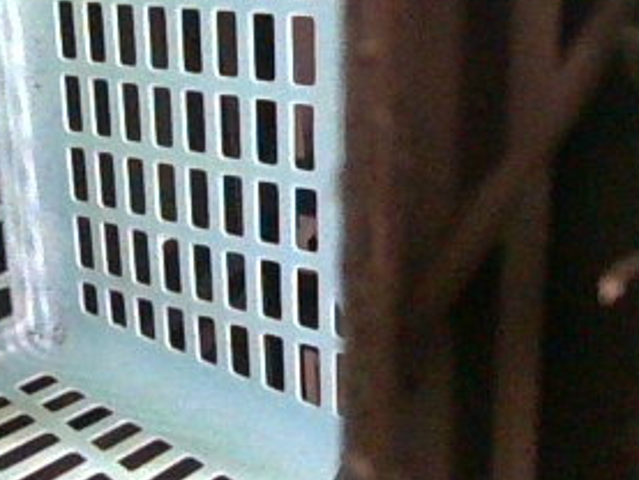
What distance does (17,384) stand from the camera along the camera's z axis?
38.1 centimetres

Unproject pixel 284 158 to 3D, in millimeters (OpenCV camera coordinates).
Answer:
(-11, -28, 308)

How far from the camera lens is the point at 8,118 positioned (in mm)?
365

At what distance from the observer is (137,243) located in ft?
1.19

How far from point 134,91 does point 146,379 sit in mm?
116

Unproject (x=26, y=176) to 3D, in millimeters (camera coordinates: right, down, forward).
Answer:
(-117, -26, 375)

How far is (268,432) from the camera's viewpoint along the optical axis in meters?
0.35

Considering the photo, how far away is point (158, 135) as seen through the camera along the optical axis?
0.34 metres

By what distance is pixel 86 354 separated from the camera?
15.40 inches

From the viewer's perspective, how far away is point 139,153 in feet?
1.14

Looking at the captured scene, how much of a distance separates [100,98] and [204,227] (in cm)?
6.4

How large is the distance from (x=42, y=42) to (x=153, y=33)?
0.06m

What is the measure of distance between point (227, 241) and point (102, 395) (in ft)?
0.30

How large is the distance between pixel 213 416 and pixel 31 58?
155 mm

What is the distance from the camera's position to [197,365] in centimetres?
36.3

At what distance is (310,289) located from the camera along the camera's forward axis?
0.32 meters

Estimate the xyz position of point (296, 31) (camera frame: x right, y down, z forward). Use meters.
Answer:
(-0.007, -0.067, 0.290)
